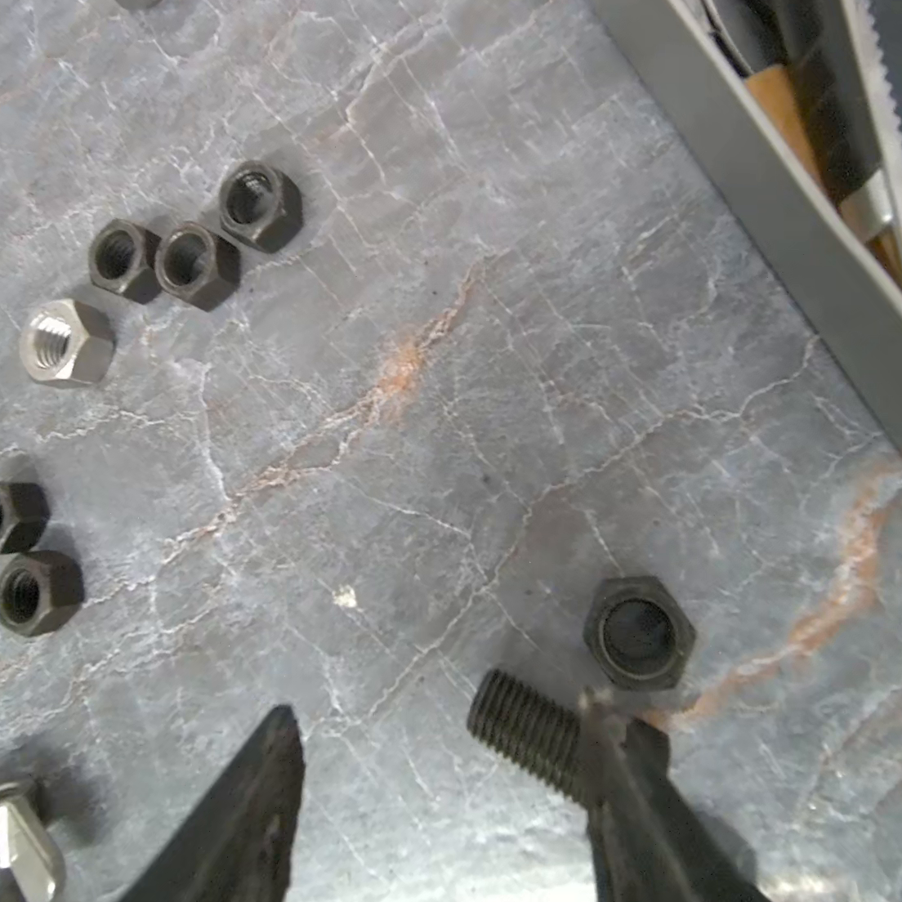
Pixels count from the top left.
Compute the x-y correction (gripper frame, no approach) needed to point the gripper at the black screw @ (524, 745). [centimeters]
Right 2.0 centimetres, down 2.5 centimetres.
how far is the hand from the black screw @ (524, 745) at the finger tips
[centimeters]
Approx. 3.5 centimetres.
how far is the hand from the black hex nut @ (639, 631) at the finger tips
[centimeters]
Approx. 5.5 centimetres.
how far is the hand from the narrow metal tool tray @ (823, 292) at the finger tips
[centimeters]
Approx. 11.2 centimetres.
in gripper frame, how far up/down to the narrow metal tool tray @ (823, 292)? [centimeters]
Up 5.8 centimetres.
